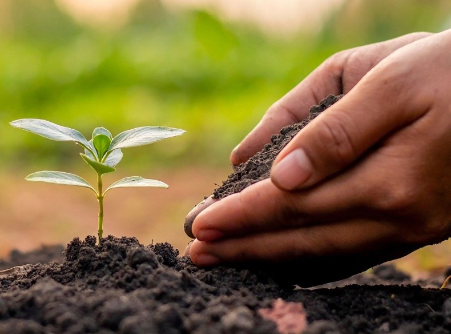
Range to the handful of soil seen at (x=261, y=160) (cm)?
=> 33.1
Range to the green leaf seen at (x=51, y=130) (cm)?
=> 30.1
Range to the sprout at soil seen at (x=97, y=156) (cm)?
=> 32.0
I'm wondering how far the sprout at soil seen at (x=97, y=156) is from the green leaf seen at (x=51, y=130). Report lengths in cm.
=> 2.6
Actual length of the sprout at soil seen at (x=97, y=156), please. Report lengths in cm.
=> 6.8
